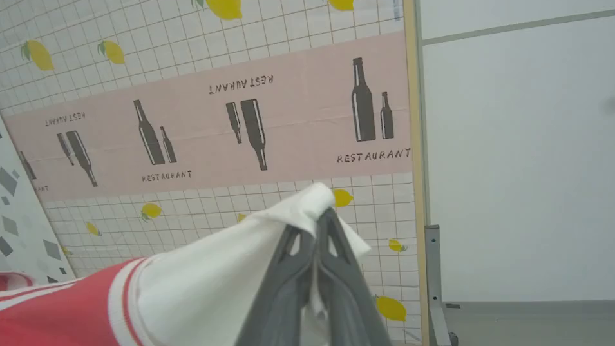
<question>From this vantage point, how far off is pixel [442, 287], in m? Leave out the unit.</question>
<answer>1.032</answer>
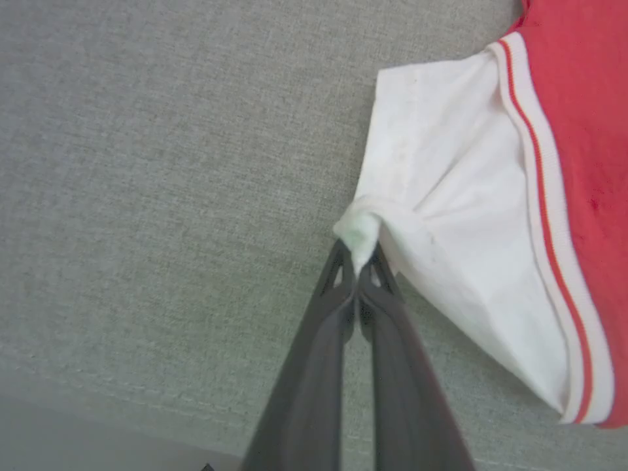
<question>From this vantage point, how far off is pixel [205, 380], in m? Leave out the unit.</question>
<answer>0.122</answer>
